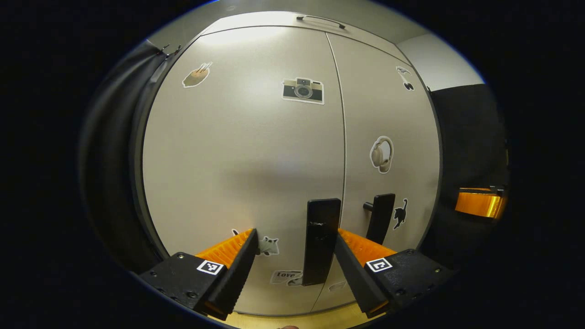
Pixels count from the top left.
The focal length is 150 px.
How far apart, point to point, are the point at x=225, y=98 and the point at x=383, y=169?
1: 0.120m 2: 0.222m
2
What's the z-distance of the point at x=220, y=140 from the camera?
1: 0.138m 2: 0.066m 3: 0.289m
1
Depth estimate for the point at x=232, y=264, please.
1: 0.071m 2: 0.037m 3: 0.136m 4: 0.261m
1
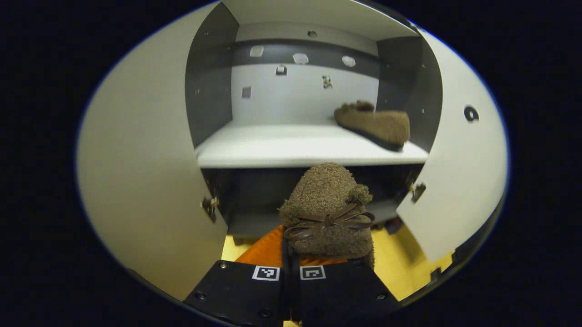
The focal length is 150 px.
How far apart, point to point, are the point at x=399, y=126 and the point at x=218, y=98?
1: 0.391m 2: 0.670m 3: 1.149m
1
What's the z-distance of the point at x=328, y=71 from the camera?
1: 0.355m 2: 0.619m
1
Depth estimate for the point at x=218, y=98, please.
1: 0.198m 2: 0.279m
2
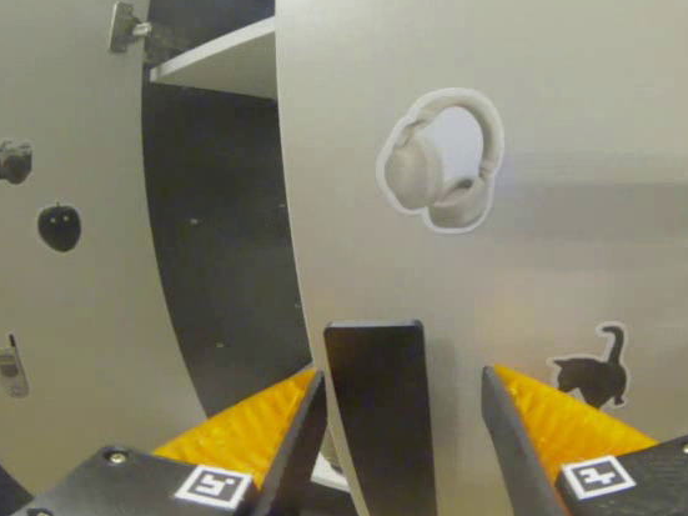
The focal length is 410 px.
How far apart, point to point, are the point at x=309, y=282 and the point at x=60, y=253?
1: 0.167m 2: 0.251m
2
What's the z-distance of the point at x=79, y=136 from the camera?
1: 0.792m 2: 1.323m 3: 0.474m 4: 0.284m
4
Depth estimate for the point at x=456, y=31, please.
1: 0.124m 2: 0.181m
1
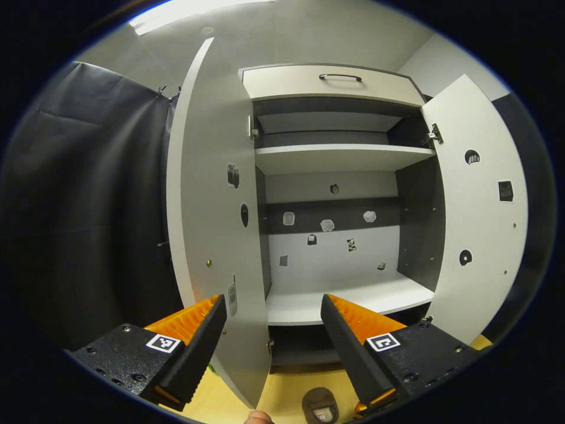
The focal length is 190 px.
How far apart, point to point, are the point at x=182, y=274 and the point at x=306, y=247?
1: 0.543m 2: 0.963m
1
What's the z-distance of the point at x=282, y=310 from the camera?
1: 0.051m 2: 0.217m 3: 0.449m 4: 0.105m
3
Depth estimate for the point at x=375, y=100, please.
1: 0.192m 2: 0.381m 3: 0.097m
2
